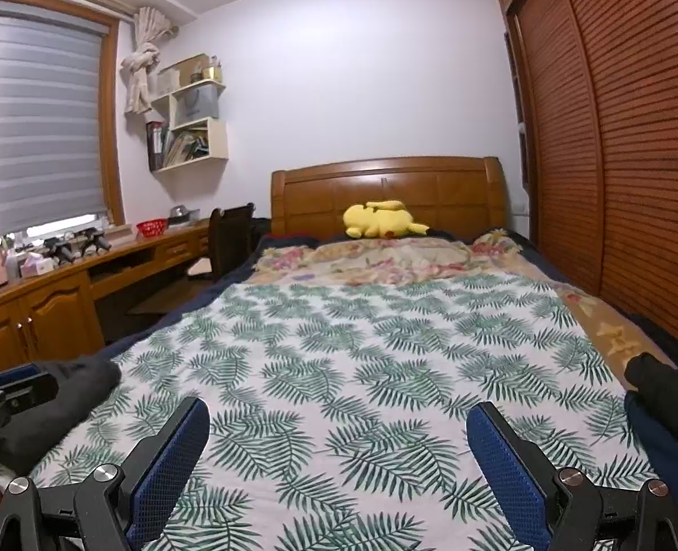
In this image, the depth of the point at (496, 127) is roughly 1.92 m.
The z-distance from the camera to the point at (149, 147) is 2.10 m.
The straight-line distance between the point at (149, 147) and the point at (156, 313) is 1.36 m.
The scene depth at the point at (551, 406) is 0.47 m.
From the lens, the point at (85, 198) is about 1.66 m away.
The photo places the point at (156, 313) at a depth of 1.48 m.
